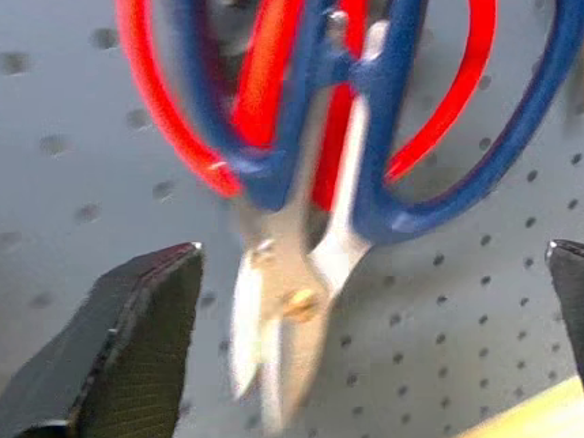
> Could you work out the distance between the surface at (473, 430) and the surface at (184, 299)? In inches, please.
10.6
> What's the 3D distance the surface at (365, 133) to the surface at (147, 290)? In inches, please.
2.1
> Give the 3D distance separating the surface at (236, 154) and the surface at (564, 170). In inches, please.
6.6
